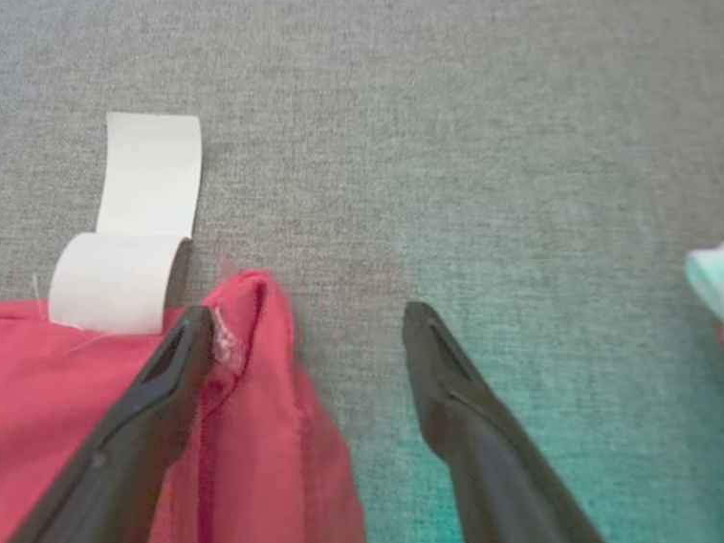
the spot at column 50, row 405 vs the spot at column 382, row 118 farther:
The spot at column 382, row 118.
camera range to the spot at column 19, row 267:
109 millimetres.
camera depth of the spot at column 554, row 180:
122 millimetres.
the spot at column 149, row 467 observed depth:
69 millimetres.
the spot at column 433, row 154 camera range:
124 millimetres.
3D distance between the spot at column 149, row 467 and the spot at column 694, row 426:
107 millimetres.
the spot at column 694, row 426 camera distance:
104 millimetres.
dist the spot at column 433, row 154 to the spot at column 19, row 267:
110 millimetres.
